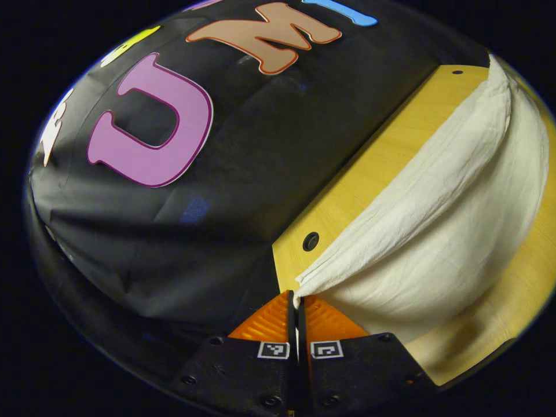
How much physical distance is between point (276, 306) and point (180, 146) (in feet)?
1.311

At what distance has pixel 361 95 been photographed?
1.255 feet

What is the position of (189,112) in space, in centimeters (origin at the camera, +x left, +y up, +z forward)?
(19.6, 23.1, 31.6)

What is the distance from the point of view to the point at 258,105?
1.144ft

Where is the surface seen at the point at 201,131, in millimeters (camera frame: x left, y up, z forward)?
(170, 189, 347)

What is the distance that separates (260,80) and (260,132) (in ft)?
0.470

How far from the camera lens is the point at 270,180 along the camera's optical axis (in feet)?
1.551

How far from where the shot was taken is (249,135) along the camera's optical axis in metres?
0.387

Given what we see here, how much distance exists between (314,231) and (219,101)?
0.425m

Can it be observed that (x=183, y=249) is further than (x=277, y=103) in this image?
Yes

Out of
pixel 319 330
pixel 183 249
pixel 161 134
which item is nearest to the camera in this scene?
pixel 319 330

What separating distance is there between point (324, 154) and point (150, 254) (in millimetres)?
599

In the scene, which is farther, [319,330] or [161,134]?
[161,134]

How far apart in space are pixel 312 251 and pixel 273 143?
0.308 m

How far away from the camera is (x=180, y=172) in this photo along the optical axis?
0.386 metres

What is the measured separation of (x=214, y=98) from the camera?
0.311m

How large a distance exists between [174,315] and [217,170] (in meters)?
0.607

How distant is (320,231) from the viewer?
0.456m

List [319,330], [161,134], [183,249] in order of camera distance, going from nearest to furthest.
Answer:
[319,330], [161,134], [183,249]

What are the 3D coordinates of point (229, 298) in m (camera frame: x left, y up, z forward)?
(0.174, -0.342, 0.545)

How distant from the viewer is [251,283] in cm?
57.5

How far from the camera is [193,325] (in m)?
0.477

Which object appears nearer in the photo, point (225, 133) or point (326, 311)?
point (326, 311)
